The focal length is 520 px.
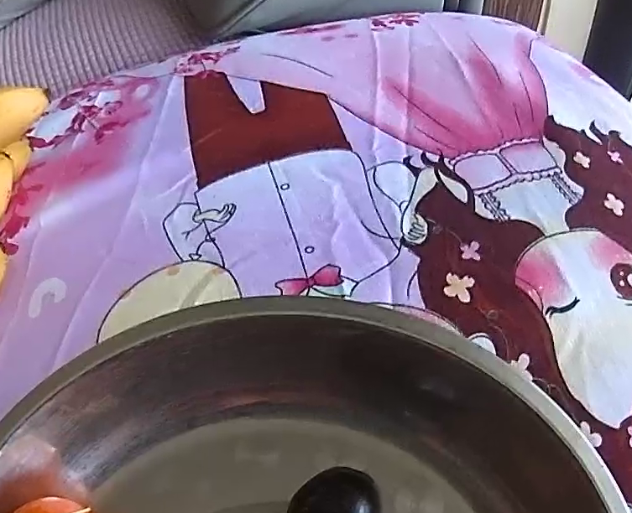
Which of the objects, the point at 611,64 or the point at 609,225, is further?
the point at 611,64

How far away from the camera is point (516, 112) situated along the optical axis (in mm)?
279

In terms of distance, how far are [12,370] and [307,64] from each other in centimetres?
24.9

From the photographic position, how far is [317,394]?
0.560 ft

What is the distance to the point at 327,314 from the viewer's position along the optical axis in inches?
6.38

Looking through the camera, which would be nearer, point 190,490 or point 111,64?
point 190,490

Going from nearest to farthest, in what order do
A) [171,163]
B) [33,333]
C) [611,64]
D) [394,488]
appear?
[394,488] → [33,333] → [171,163] → [611,64]

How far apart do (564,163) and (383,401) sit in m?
0.172

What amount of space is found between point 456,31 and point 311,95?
14.3 centimetres

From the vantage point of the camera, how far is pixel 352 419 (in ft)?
0.553

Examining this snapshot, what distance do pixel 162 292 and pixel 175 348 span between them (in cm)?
5.0

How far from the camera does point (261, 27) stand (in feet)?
1.204

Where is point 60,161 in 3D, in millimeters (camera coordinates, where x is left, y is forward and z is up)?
(146, 277, 64)

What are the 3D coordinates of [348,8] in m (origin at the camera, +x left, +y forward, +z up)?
(-0.033, 0.387, 0.204)

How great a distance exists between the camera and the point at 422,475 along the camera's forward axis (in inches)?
6.22

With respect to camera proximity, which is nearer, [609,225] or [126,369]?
[126,369]

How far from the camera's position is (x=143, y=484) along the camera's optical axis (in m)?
0.157

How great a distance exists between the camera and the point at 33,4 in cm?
41.1

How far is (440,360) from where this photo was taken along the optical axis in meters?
0.155

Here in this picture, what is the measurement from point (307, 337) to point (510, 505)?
0.285ft

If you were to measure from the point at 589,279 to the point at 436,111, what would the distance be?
127 millimetres

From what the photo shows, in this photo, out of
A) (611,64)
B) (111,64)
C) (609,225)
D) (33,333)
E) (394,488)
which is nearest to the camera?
(394,488)

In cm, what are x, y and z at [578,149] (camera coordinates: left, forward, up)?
(-14.6, 25.9, 6.8)
